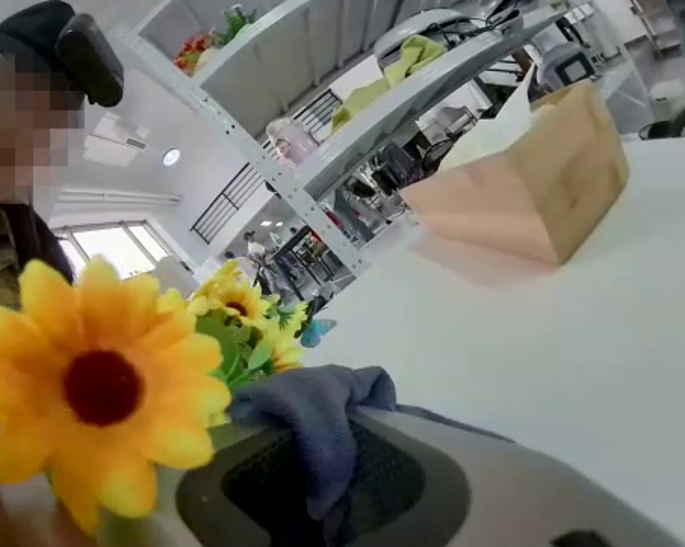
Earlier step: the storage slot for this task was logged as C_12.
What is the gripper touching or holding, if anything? A blue-grey cloth
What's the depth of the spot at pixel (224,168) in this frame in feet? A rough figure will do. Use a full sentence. Along the camera's viewing axis, the spot at pixel (224,168) is 20 ft out.
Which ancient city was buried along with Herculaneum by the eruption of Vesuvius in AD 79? Pompeii
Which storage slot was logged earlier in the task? The storage slot logged earlier was C_12.
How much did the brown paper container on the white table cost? Can't tell from the photo
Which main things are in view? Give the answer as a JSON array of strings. ["yellow artificial flowers", "blue-grey cloth", "brown paper container", "white table", "metal shelves", "green cloth", "person", "window"]
